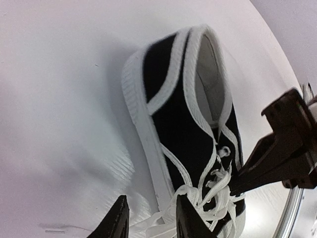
What's the camera depth reading for the sneaker located at (183, 119)? Answer in metres.
0.116
Tell me how far into the scene the surface at (27, 140) sits, measured from the camera. Answer in metres.
0.117
How far away does the surface at (127, 46) sit from the point where this was shot? Answer in metres.
0.176
Please determine how far apart the surface at (27, 140) and the sneaker located at (183, 119) are. Answer in metres.
0.131
Give me the range from the camera to the surface at (221, 152). Answer in metres.
0.129
Give me the range from the camera to the surface at (292, 61). Answer in metres.
0.481
